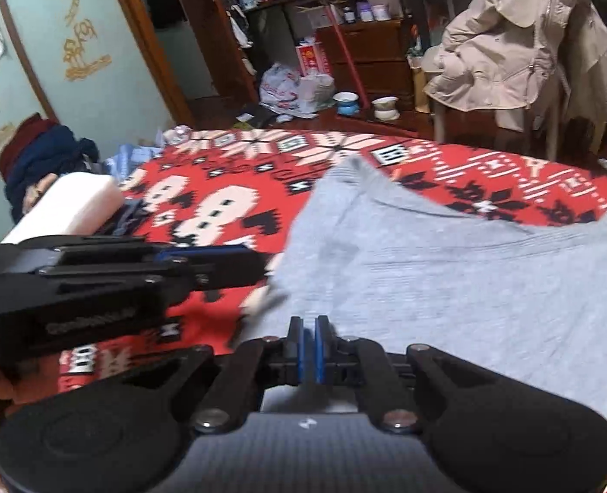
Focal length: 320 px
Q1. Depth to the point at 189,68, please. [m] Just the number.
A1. 2.653

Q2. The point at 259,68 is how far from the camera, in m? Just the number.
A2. 1.938

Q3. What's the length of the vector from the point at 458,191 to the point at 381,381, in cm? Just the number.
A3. 22.0

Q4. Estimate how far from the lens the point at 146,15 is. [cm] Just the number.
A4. 123.4

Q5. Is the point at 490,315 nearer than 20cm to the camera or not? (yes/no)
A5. yes

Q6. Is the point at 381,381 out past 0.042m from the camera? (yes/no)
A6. yes

